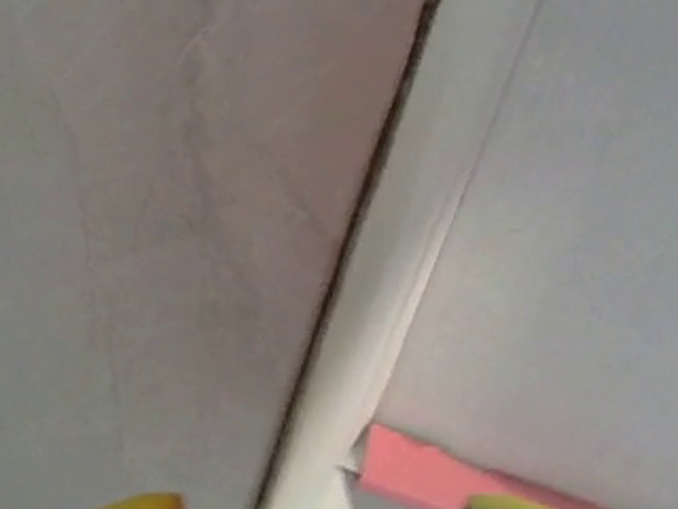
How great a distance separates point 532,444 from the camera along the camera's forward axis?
279 mm

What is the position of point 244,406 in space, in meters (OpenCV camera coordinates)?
(-0.032, 0.052, 0.286)

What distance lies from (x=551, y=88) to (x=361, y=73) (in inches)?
2.16

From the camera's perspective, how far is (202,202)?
0.861 feet

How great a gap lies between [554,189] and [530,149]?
1.4 cm

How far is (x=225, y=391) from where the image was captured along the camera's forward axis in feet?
0.94

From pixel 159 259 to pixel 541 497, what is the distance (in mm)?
149

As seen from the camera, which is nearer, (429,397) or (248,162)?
(248,162)

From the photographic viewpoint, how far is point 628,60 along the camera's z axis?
0.769ft

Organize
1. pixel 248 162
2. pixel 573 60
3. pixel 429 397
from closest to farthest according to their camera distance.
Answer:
pixel 573 60 → pixel 248 162 → pixel 429 397

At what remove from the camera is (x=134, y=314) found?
27.8cm

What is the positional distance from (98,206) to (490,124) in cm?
12.6

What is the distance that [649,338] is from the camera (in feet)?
0.86

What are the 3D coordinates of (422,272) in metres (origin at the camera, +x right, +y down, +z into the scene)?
(0.026, 0.005, 0.257)

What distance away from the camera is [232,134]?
25.4cm

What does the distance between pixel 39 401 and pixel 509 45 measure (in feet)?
0.66

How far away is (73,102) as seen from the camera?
0.838ft

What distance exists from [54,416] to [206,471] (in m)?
0.06

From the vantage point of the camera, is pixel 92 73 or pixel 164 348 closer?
pixel 92 73

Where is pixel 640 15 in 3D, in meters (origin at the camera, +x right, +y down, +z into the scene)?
(0.083, -0.066, 0.230)

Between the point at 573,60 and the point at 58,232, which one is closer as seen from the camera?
the point at 573,60

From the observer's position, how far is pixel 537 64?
0.24 m

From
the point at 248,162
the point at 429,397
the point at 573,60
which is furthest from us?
the point at 429,397
